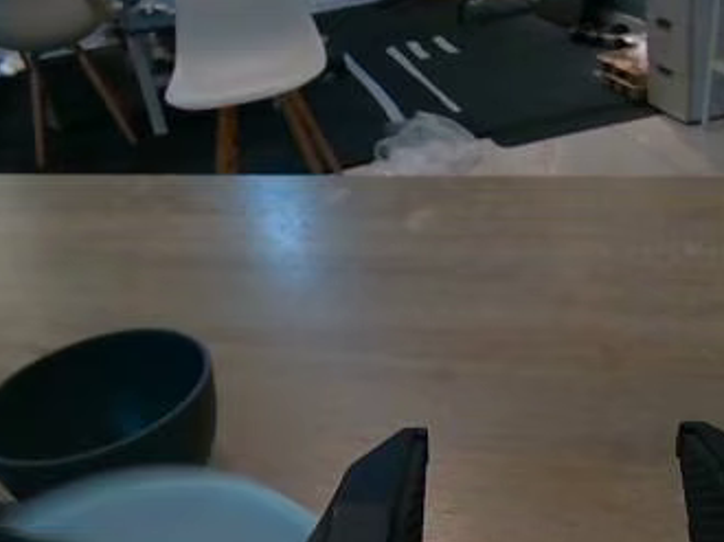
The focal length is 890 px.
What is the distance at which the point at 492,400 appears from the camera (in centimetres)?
39.8

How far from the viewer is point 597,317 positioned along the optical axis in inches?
17.44

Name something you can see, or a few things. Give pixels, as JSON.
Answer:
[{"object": "dark cup", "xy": [82, 411]}]

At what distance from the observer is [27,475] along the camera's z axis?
295 millimetres

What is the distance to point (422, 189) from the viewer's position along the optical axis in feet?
2.060

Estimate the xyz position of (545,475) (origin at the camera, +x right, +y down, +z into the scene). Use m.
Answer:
(0.073, 0.081, 0.344)

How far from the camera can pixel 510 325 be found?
1.489ft

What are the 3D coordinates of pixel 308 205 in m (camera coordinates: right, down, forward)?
(-0.036, -0.046, 0.643)

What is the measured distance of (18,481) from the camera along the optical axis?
29.9 centimetres

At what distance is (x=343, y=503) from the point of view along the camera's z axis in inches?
3.38

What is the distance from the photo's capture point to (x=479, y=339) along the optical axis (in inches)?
17.59
